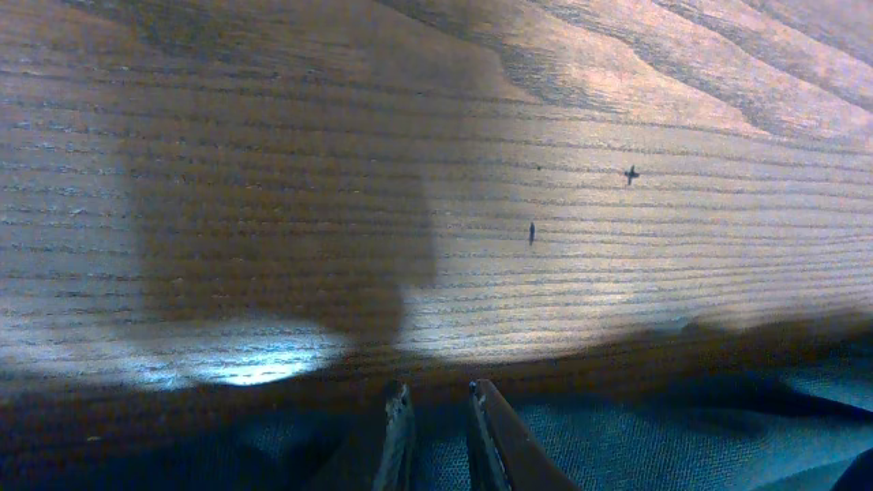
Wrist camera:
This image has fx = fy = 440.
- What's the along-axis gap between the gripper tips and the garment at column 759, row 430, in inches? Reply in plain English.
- Counting only the direction the gripper points, the garment at column 759, row 430 is ahead of the jaw tips by 1.6in.
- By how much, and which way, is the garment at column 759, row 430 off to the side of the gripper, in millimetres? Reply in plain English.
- Measured sideways from the fingers, the position of the garment at column 759, row 430 is 113mm to the right.
